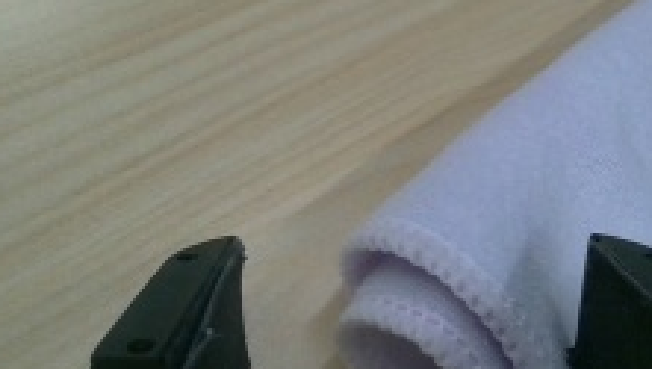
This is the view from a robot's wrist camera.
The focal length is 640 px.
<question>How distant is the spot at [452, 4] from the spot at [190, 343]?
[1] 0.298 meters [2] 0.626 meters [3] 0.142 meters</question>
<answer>[3] 0.142 meters</answer>
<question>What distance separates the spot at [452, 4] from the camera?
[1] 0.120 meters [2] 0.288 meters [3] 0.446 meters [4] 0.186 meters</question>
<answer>[4] 0.186 meters</answer>
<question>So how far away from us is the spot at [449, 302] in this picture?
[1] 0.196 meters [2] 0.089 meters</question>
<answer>[2] 0.089 meters</answer>
